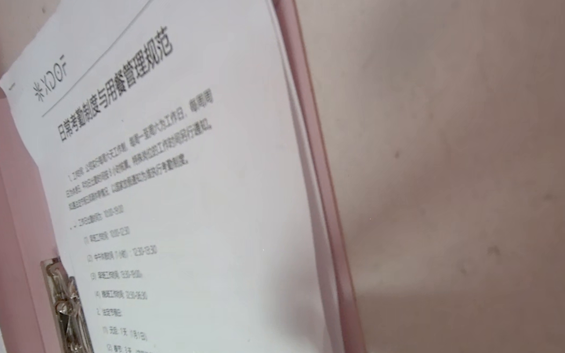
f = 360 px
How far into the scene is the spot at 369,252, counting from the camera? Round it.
3 inches
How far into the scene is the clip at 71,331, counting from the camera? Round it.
9 inches
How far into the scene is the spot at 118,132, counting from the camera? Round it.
6 inches
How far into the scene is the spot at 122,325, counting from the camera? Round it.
7 inches
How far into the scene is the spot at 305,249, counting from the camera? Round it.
4 inches
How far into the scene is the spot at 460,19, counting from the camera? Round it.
3 inches
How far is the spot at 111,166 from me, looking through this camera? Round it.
7 inches
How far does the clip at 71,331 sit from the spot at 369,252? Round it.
8 inches
